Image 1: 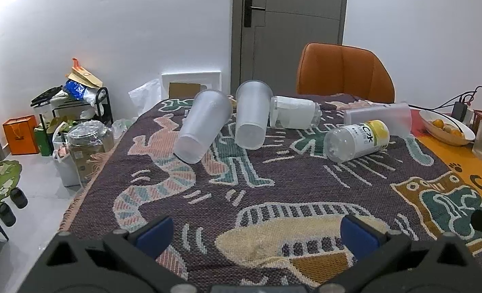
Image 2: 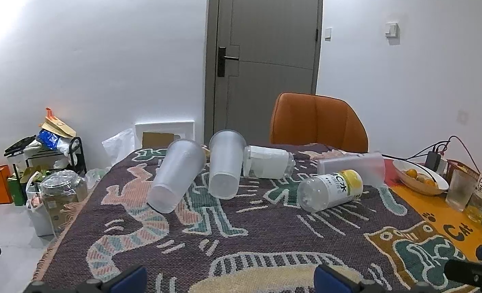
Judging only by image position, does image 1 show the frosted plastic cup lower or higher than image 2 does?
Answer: higher
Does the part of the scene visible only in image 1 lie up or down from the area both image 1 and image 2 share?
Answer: down
